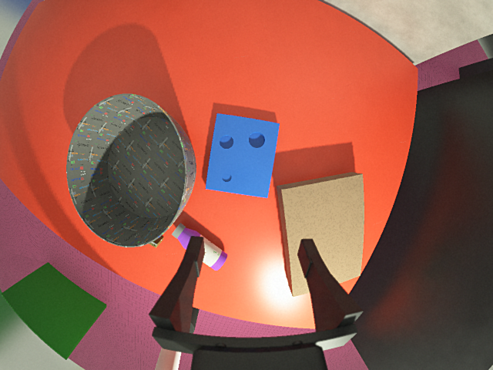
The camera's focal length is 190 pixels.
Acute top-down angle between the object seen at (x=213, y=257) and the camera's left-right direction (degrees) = 40 deg
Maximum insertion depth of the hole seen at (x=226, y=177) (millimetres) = 3 millimeters
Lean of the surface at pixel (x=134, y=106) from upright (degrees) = 6 deg
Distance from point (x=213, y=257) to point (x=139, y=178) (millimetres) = 215 millimeters
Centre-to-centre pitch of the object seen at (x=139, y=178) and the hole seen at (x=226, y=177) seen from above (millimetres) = 164 millimeters
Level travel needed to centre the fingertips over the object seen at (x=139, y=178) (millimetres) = 200 millimeters
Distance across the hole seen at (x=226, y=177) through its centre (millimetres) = 17 millimeters
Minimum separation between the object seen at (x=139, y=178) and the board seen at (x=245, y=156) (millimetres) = 20 millimeters
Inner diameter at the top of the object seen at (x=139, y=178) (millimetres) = 230 millimeters
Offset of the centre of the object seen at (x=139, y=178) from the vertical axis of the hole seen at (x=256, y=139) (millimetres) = 223 millimeters
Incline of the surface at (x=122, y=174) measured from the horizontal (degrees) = 0 deg
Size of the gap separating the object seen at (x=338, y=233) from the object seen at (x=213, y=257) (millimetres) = 118 millimeters
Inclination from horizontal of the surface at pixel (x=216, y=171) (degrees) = 0 deg
